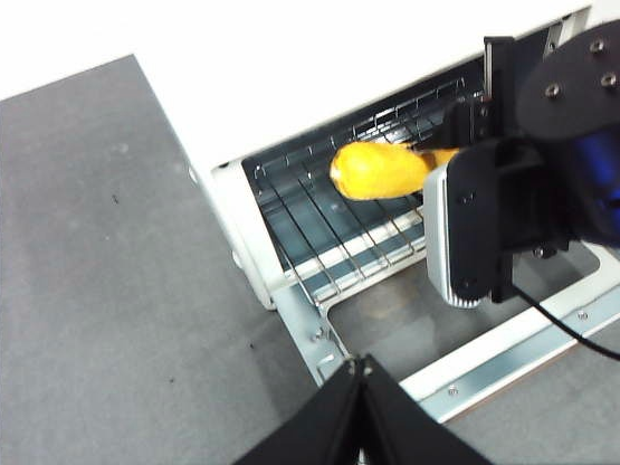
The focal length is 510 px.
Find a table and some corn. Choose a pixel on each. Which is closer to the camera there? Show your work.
Table: at (130, 281), depth ~ 50.4 cm
Corn: at (380, 170), depth ~ 31.3 cm
Compare the depths: 31.3 < 50.4
Answer: corn
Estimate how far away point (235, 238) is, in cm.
35.1
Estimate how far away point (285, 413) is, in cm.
41.7
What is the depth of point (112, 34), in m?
0.70
